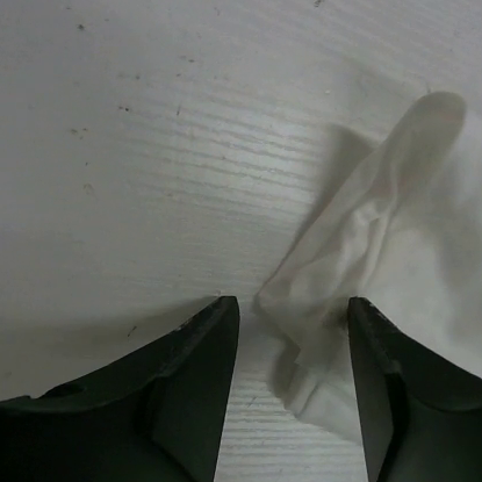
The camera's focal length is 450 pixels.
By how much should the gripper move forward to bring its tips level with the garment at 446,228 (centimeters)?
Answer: 1.9 cm
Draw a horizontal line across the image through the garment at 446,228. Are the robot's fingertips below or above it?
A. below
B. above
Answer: A.
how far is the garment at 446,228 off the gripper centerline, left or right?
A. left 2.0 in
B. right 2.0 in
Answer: B.
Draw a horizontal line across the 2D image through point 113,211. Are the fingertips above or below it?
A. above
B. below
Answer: B.
